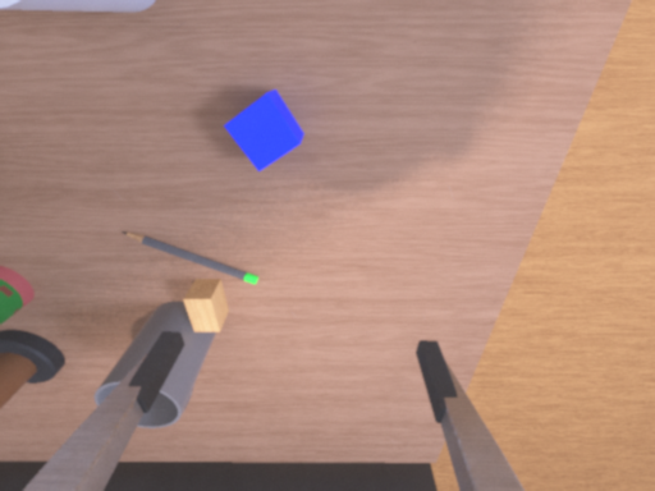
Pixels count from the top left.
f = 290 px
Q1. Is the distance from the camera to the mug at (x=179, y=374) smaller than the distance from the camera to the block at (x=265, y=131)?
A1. No

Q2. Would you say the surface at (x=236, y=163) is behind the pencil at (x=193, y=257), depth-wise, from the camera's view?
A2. No

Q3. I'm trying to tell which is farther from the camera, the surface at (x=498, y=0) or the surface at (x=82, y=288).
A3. the surface at (x=82, y=288)

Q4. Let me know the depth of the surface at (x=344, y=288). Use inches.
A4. About 13.3 in from the camera.

